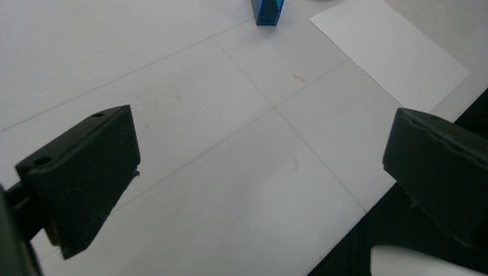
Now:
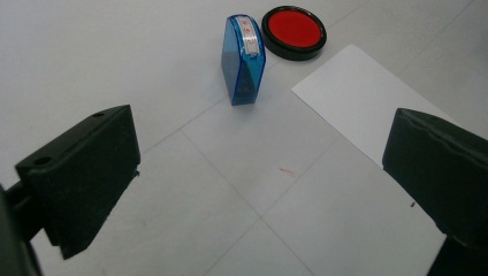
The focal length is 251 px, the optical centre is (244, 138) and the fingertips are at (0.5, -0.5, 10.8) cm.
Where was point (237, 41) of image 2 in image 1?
out of view
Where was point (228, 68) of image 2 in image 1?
out of view
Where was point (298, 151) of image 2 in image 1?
[311, 65]
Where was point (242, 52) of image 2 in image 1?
out of view
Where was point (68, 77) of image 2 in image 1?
out of view
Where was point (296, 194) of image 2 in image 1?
[305, 96]
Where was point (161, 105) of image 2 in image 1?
[197, 17]
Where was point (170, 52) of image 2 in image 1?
out of view
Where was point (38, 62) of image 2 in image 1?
out of view
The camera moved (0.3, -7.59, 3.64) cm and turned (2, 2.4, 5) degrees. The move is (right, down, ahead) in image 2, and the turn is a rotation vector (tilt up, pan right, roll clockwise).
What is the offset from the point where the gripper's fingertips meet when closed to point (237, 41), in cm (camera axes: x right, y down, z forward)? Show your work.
Same point in image 1: out of view, so can't triangulate
Depth by eye ≈ 18.3 cm
Right of the camera = (x − centre x) × depth ÷ focal length = (237 − 244) × 18.3 ÷ 251 = -0.5 cm
Down from the camera = (y − centre y) × depth ÷ focal length = (41 − 138) × 18.3 ÷ 251 = -7.1 cm
From the fingertips = (right, down, depth) − fingertips = (-0.5, -7.1, 18.3) − (0.5, -0.5, 10.8) = (-1.0, -6.6, 7.5) cm
Between the fingers? no
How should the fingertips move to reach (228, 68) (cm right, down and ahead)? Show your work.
Same point in image 1: out of view, so can't triangulate
Depth by eye ≈ 21.0 cm
Right of the camera = (x − centre x) × depth ÷ focal length = (228 − 244) × 21.0 ÷ 251 = -1.3 cm
Down from the camera = (y − centre y) × depth ÷ focal length = (68 − 138) × 21.0 ÷ 251 = -5.9 cm
From the fingertips = (right, down, depth) − fingertips = (-1.3, -5.9, 21.0) − (0.5, -0.5, 10.8) = (-1.8, -5.4, 10.2) cm
Between the fingers? no
